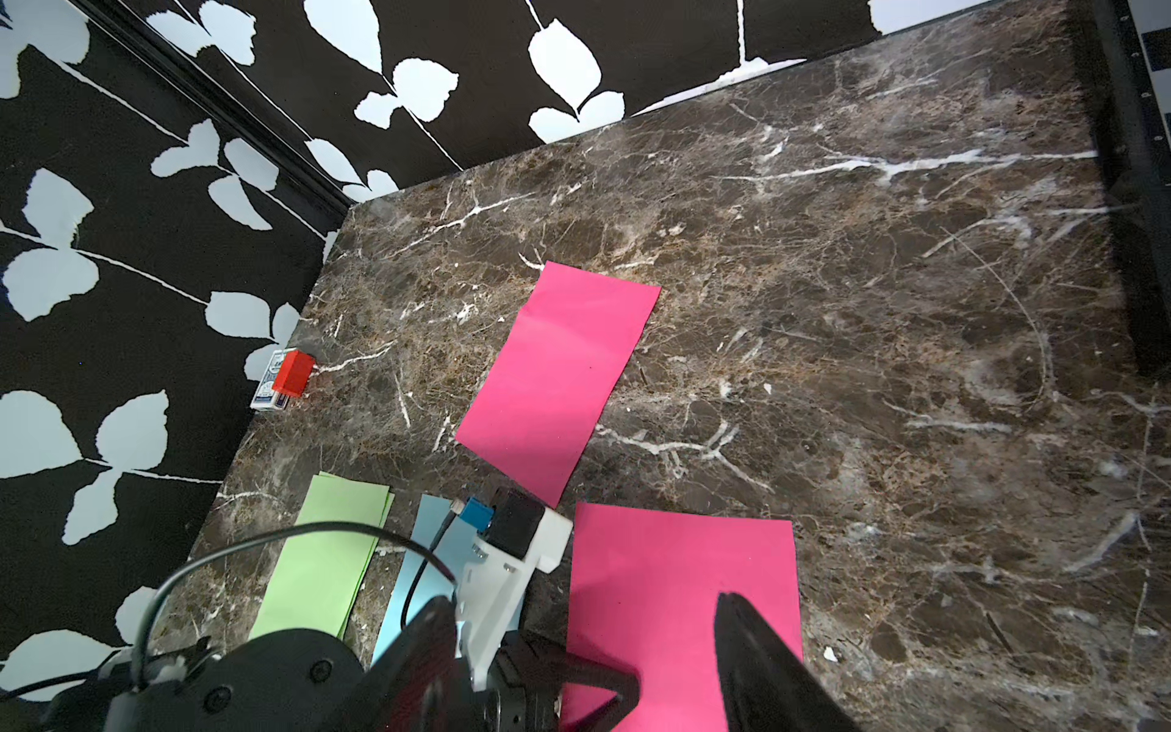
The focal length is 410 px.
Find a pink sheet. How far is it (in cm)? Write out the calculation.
Pixel: (534, 413)
Edges: (504, 473), (603, 276)
Span in pixels = √((603 - 504)² + (473 - 276)²) = 220 px
Physical span ≈ 20.6 cm
Distance from the camera = focal length × physical span / span in pixels = 410 × 20.6 / 220 = 38.4 cm
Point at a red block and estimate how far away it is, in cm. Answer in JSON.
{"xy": [298, 364], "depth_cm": 60.1}
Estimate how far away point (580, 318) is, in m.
0.41
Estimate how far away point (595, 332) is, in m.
0.40
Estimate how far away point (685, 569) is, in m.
0.28
